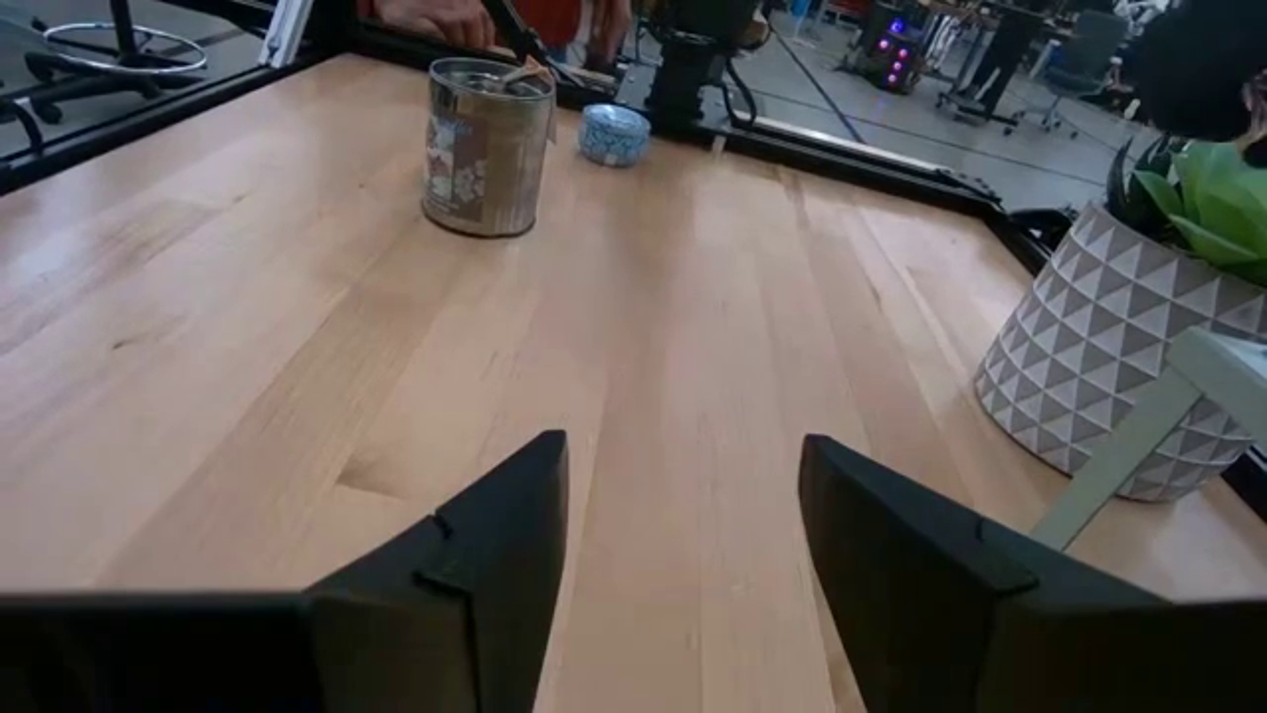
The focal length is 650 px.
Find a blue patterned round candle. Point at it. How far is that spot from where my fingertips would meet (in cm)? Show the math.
Where the fingertips would meet: pixel (692, 461), depth ≈ 10.9 cm
Blue patterned round candle: pixel (614, 135), depth ≈ 55.3 cm
Ahead = object depth − fingertip depth = 55.3 − 10.9 = 44.4 cm
Right of the fingertips ≈ -2.4 cm
Down from the fingertips ≈ -20.4 cm
Straight-line distance = √(ahead² + right² + down²) = √(44.4² + (-2.4)² + (-20.4)²) = 48.9 cm
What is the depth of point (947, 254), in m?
0.600
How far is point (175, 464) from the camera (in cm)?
23.1
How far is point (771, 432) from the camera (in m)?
0.326
